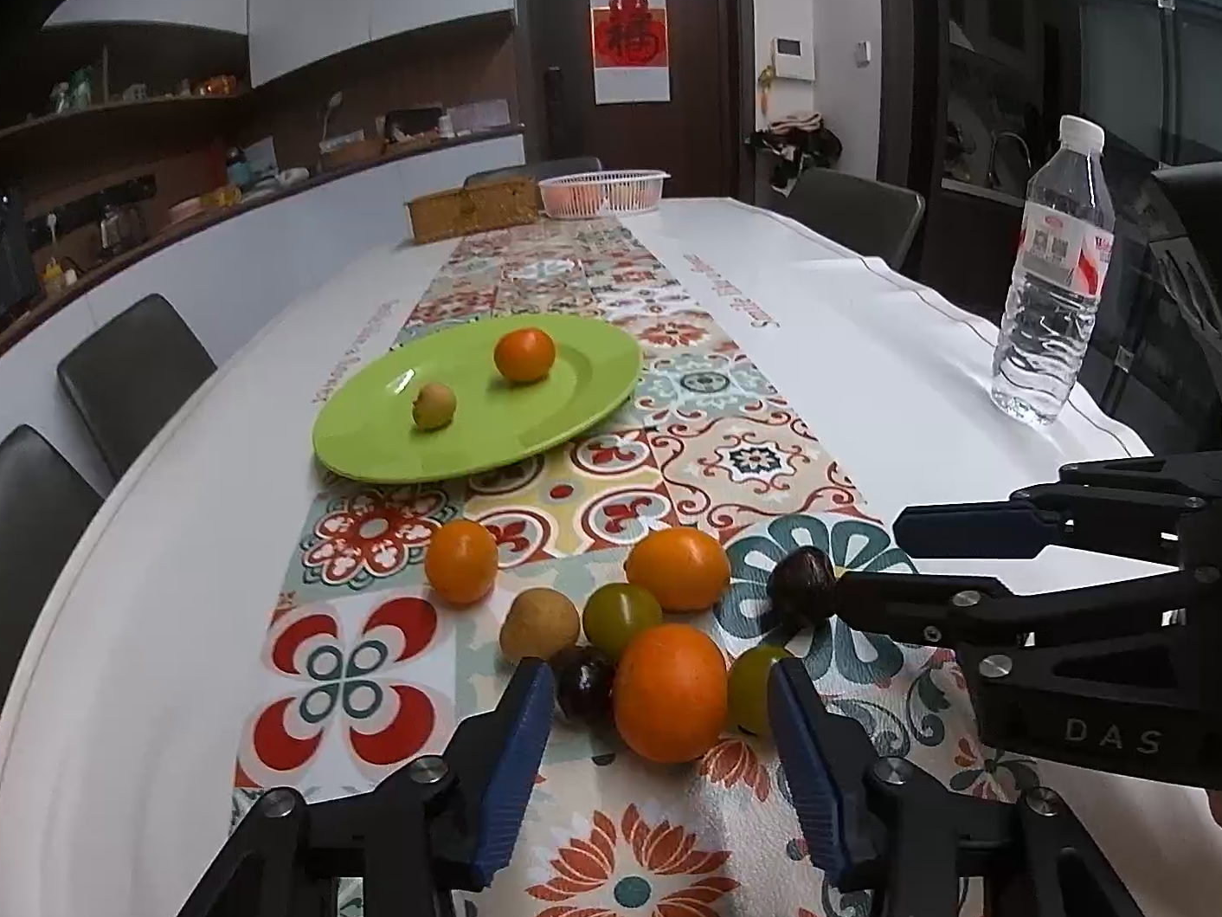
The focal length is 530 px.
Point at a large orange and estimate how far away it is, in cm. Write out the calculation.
Pixel: (672, 678)
Edge pixels: (670, 624), (670, 762)
Size in pixels = 762 − 624 = 138 px
Physical size ≈ 3.9 cm
Distance = focal length × physical size ÷ size in pixels = 530 × 3.9 ÷ 138 = 15.0 cm
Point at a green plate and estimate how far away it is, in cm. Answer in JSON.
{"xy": [364, 431], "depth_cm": 29.5}
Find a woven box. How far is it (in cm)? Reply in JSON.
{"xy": [451, 213], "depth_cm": 83.7}
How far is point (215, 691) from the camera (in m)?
0.168
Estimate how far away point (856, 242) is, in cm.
66.2
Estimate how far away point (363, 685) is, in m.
0.176
